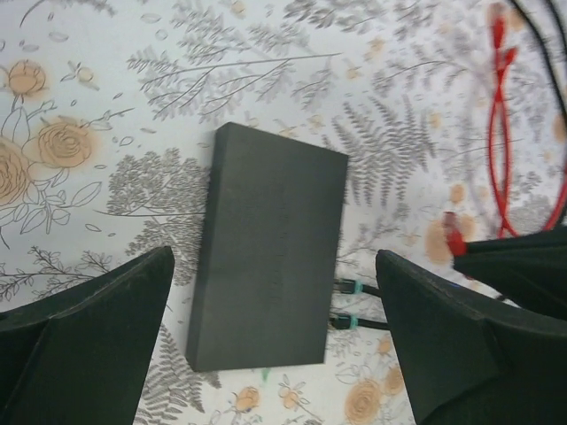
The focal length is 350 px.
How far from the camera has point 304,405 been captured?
0.280 metres

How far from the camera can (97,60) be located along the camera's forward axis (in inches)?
8.19

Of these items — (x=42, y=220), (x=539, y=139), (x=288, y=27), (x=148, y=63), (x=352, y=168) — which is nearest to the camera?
(x=42, y=220)

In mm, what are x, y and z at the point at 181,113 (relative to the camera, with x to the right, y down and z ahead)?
(-64, -68, 231)

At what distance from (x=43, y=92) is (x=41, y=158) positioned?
0.037 metres

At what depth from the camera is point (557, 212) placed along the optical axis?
458 millimetres

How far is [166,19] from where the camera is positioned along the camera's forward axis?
226 millimetres

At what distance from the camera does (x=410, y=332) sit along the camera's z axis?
11.2 cm

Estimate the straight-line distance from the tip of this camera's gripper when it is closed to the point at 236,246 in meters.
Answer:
0.078

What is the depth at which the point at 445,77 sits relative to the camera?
1.156 ft

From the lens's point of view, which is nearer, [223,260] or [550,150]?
[223,260]

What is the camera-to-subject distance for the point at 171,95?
0.750ft

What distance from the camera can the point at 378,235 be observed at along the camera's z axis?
314 mm

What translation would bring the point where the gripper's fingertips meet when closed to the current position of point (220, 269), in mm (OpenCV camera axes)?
(-34, 16, 70)

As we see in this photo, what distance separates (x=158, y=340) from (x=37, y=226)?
101 millimetres

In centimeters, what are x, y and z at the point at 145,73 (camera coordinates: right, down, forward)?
(-8.4, -9.1, 22.1)

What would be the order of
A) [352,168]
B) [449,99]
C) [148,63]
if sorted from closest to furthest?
[148,63], [352,168], [449,99]

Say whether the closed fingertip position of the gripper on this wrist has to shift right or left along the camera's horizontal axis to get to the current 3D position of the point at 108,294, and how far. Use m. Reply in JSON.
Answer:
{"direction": "left", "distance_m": 0.045}

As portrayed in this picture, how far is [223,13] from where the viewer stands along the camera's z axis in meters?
0.244

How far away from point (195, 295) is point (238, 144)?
0.102 m

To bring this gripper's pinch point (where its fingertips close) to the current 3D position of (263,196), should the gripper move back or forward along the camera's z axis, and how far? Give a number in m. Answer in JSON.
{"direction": "forward", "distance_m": 0.083}

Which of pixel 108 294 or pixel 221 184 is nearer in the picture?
pixel 108 294

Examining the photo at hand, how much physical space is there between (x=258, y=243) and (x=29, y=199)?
13.5 cm

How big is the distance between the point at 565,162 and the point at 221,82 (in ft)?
1.596

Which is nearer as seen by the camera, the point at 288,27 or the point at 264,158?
the point at 264,158

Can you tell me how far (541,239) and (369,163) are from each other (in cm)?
13.8

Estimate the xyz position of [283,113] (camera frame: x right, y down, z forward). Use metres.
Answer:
(0.005, -0.078, 0.267)
